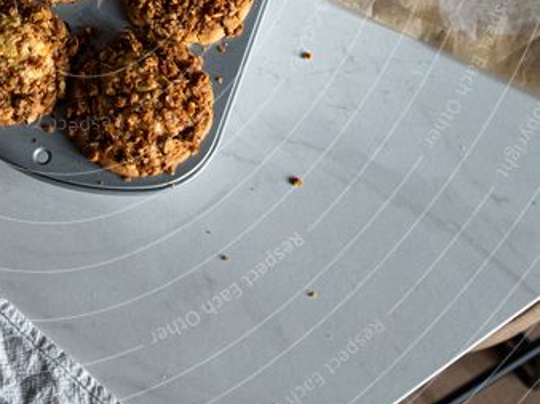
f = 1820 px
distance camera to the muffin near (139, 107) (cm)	107.0
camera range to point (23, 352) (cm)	105.9
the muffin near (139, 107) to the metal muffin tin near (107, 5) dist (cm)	8.0
